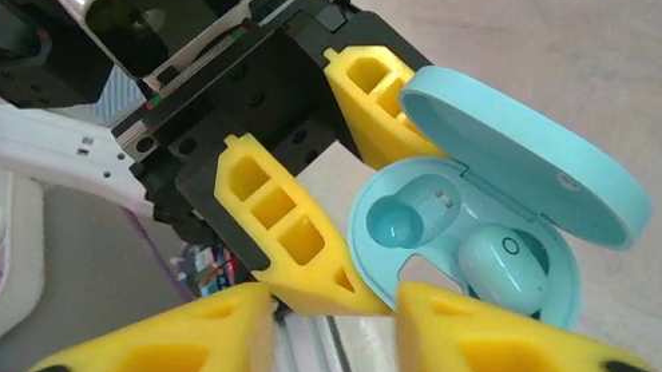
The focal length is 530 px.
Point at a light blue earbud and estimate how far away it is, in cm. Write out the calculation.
Location: (504, 273)
Edge pixels: (476, 292), (531, 252)
Span in the image = √((531 - 476)² + (292 - 252)²) = 68 px
Actual span ≈ 1.6 cm
Distance = focal length · actual span / span in the image = 530 · 1.6 / 68 = 12.5 cm
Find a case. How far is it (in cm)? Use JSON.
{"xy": [548, 193], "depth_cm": 11.6}
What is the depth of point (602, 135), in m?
0.434
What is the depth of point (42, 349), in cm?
62.1
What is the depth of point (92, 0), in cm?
10.4
